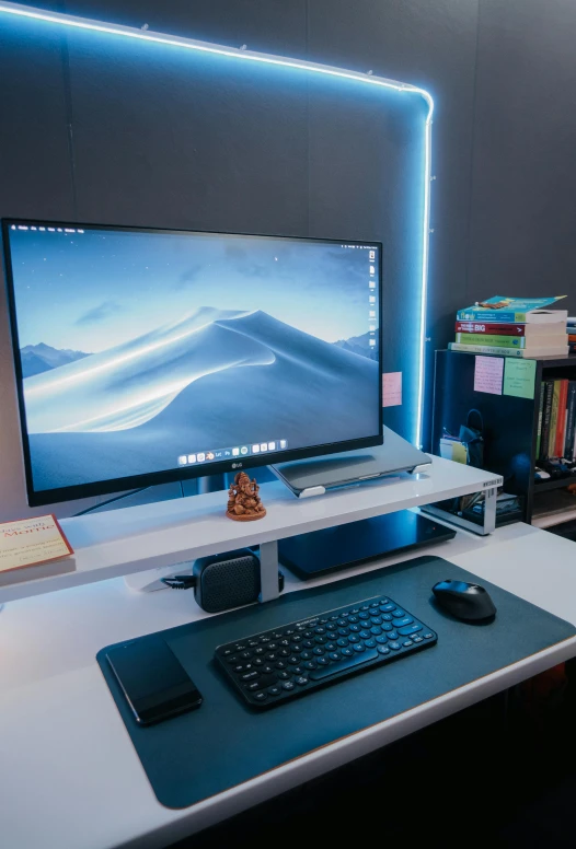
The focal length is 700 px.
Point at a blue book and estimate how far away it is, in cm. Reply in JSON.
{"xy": [515, 311], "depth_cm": 131.5}
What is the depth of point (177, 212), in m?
1.190
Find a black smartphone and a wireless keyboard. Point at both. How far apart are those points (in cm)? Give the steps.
Black smartphone: pixel (152, 679), depth ~ 83.4 cm
Wireless keyboard: pixel (320, 649), depth ~ 87.5 cm
Gap in the image plane ~ 20.3 cm
Depth gap = 87.5 - 83.4 = 4.1 cm
Distance = sqrt(gap in the image plane**2 + depth gap**2) = sqrt(20.3**2 + 4.1**2) = 20.7 cm
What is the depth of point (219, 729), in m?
0.775
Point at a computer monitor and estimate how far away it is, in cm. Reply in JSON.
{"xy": [186, 351], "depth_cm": 100.2}
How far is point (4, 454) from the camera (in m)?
1.099
